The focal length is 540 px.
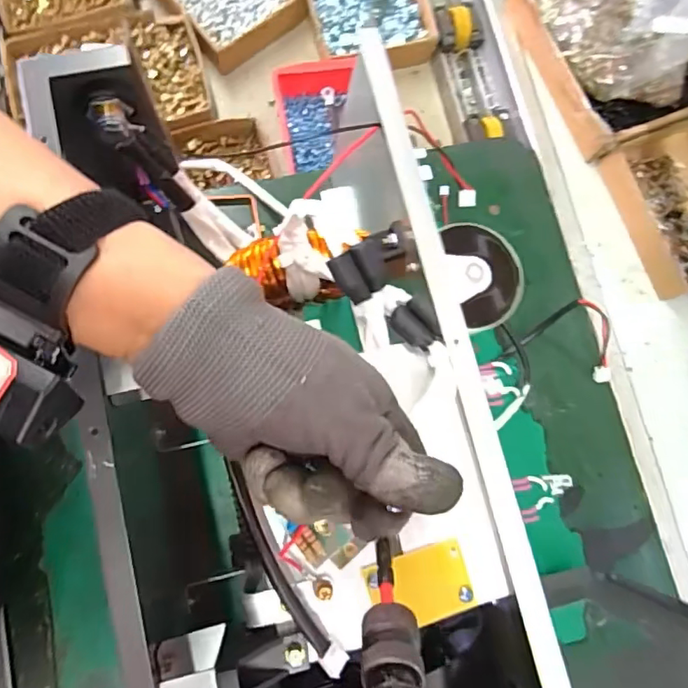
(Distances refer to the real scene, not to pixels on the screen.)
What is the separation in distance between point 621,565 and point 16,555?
55.1 cm

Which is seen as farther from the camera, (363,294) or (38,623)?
(38,623)

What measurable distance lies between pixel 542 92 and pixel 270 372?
0.557m

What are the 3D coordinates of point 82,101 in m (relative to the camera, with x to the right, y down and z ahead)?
(-0.172, -0.160, 0.344)

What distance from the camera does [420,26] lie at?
26.23 inches

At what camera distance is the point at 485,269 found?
37.9 cm

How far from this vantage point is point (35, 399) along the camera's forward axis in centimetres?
20.4

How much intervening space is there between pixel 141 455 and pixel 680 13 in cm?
64.0

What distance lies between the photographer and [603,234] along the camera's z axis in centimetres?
59.3

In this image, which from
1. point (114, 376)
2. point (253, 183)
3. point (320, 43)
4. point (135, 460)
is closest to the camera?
point (114, 376)

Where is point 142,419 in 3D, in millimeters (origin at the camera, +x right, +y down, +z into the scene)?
(-170, 63, 449)

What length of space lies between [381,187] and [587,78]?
24.6 cm

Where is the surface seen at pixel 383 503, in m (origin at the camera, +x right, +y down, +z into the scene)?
(0.016, 0.064, 0.219)

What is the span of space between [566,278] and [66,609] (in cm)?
57.0

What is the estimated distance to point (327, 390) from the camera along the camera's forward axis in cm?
20.4

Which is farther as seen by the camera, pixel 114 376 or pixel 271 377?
pixel 114 376

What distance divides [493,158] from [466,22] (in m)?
0.208

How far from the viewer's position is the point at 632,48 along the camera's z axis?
56.0 cm

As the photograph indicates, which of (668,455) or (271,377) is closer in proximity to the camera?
(271,377)

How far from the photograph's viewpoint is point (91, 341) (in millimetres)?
220

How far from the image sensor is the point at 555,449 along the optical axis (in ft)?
1.782

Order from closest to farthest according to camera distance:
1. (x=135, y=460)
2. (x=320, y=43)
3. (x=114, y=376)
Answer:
1. (x=114, y=376)
2. (x=135, y=460)
3. (x=320, y=43)

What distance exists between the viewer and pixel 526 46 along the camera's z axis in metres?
0.613
